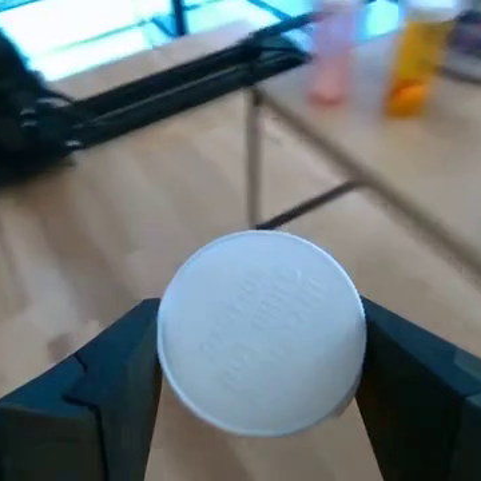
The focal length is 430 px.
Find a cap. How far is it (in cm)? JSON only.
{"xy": [263, 322], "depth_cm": 9.1}
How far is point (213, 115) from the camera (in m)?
0.523
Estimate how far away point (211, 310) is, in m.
0.092
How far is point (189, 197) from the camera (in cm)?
43.4
